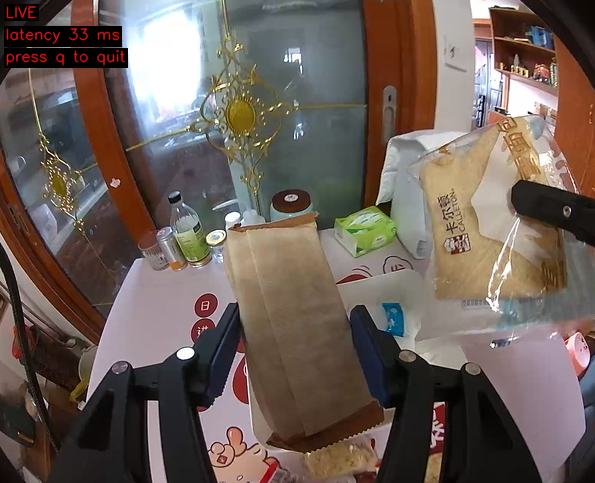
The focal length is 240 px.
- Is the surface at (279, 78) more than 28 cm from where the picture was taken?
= yes
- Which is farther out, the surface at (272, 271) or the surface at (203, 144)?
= surface at (203, 144)
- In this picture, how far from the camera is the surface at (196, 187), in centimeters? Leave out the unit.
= 54.5
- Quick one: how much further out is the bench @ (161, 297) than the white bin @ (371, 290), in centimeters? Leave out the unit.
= 8.7
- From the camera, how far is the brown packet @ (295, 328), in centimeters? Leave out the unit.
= 10.4
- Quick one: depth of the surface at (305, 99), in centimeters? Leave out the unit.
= 45.9
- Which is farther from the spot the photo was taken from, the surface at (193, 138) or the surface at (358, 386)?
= surface at (193, 138)
